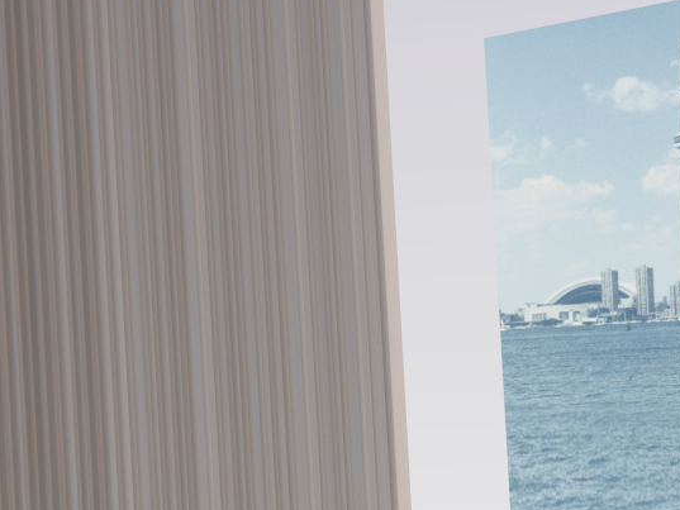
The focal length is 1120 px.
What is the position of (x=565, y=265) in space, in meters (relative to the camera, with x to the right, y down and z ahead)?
(6.47, 0.30, 32.42)

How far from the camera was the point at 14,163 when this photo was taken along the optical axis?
7.68ft

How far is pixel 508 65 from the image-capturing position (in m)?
33.6

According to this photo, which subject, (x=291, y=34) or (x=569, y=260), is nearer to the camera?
(x=291, y=34)

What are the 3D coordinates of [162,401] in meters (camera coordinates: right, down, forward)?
(-0.37, 0.30, 2.30)

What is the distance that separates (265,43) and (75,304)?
0.67 metres

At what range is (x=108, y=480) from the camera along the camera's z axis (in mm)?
2293

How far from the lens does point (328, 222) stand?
92.2 inches

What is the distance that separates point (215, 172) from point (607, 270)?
3047 centimetres

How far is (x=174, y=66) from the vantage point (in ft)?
7.73

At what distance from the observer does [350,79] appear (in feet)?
7.76

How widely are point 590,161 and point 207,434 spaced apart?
101ft

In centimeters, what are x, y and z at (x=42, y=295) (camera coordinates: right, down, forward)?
(-62, 8, 231)

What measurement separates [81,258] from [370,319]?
61 centimetres

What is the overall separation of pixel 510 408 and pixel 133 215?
31.5m

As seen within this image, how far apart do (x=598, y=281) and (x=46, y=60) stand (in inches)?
1206

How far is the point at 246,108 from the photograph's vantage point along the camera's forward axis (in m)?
2.34

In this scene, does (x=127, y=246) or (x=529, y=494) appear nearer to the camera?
(x=127, y=246)

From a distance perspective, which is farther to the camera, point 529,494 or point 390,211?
point 529,494

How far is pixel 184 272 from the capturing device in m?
2.32

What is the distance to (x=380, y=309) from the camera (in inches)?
91.3
